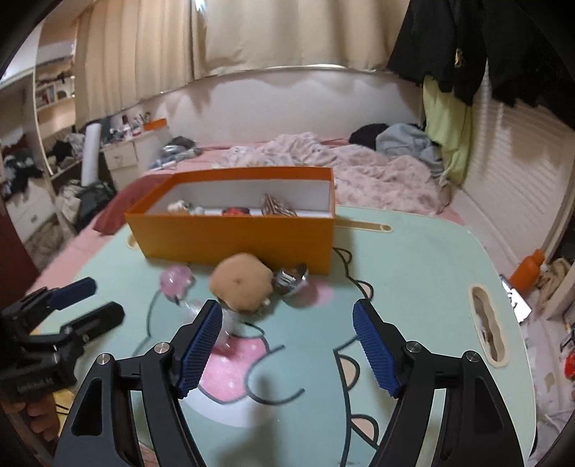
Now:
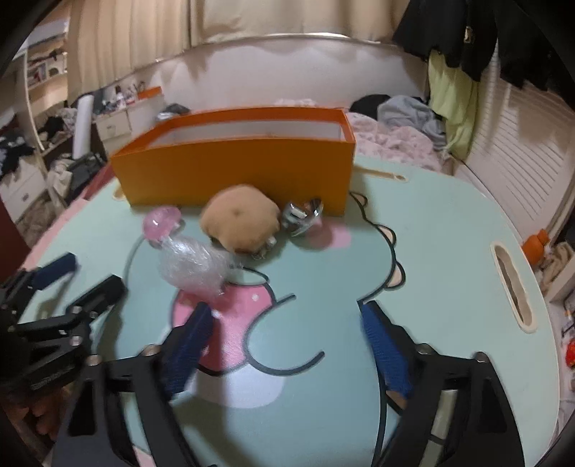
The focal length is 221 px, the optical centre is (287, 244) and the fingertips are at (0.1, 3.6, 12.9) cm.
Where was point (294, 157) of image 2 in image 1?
[283, 234]
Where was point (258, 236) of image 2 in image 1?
[255, 300]
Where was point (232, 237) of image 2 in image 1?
[235, 301]
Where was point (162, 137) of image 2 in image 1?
[170, 191]
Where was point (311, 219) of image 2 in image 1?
[299, 283]
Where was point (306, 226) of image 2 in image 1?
[295, 288]
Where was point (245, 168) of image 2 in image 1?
[245, 238]
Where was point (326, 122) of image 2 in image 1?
[317, 181]
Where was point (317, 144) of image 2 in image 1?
[304, 222]
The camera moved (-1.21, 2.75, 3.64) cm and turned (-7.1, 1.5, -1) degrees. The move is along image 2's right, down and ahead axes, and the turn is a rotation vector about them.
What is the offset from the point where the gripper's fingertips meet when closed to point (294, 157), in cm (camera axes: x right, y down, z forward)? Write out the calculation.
Same point in image 1: (283, 234)
Lens distortion: too large to triangulate
Depth by eye ≈ 14.7 cm
Right of the camera ≈ 0.5 cm
Down from the camera ≈ -6.1 cm
Offset = (right, down, depth) − fingertips = (0.5, -6.1, 14.7) − (0.1, 3.6, 12.9) = (0.4, -9.7, 1.8) cm
Between the fingers? no
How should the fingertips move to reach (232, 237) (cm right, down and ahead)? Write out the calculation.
Same point in image 1: (235, 301)
Lens distortion: small
Corrected for the turn = (235, 301) rotated by (7.1, -1.5, 1) degrees = (229, 272)
Parallax in y = 272 − 237 = 35 px
Pixels from centre = 272 − 244 = 28 px
Depth = (focal length × move down − pixels from centre × move ahead) / parallax = (221 × 2.75 − 28 × 3.64) / 35 = (607.75 − 101.92) / 35 = 505.83 / 35 = 14.5 cm
Right of the camera = (x − centre x) × depth / focal length = (232 − 287) × 14.5 / 221 = -3.6 cm
Down from the camera = (y − centre y) × depth / focal length = (237 − 244) × 14.5 / 221 = -0.5 cm
Offset = (right, down, depth) − fingertips = (-3.6, -0.5, 14.5) − (0.1, 3.6, 12.9) = (-3.7, -4.1, 1.6) cm
Between the fingers? no
